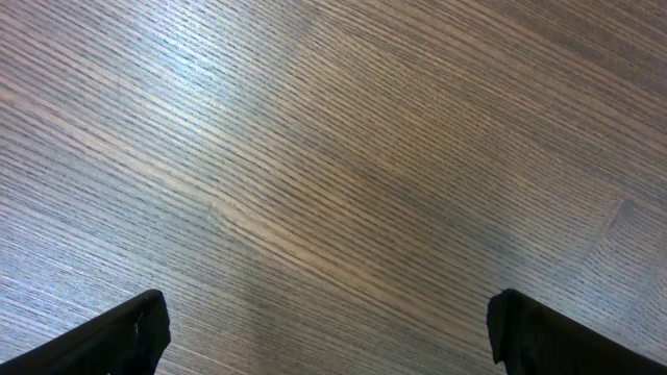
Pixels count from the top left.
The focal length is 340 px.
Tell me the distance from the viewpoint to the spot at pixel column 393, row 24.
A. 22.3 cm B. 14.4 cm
B
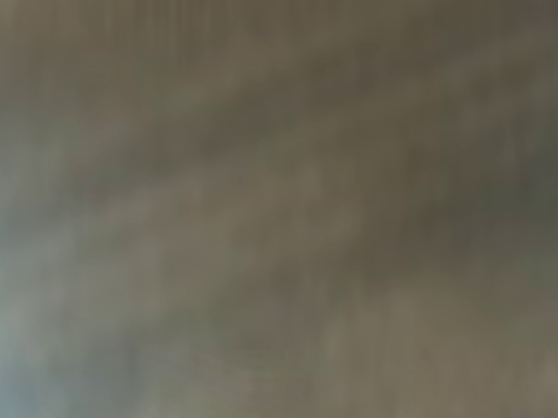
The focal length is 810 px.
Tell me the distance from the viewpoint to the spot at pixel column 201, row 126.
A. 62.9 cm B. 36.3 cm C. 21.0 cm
C
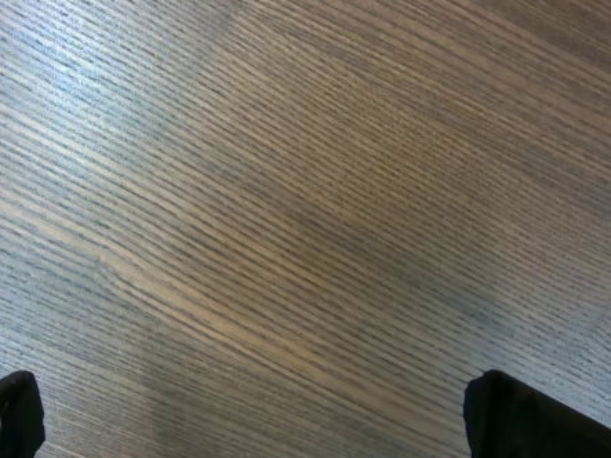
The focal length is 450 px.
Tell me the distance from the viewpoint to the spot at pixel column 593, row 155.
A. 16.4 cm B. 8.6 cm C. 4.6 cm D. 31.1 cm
A
